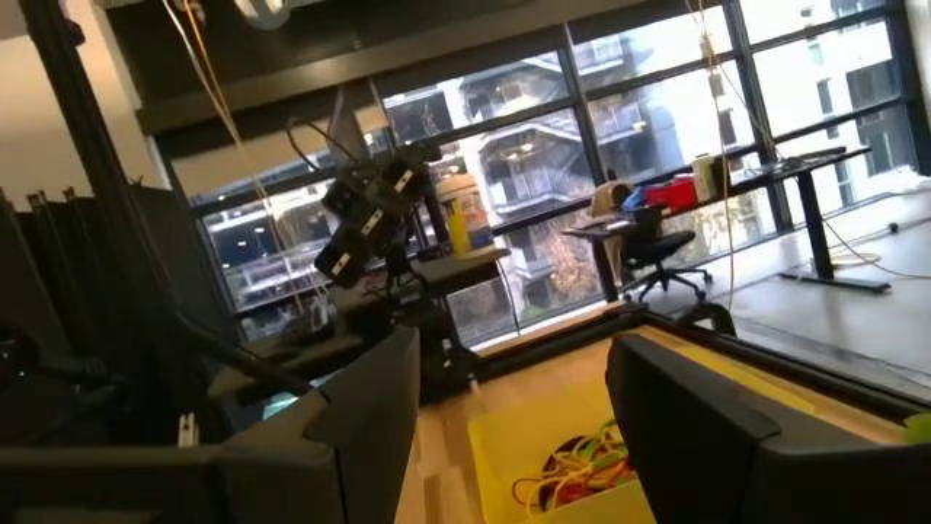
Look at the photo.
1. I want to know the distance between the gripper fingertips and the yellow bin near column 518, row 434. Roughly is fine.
Roughly 41 cm.
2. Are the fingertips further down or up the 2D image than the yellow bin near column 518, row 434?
Up.
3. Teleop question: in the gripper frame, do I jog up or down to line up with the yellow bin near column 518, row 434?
Down.
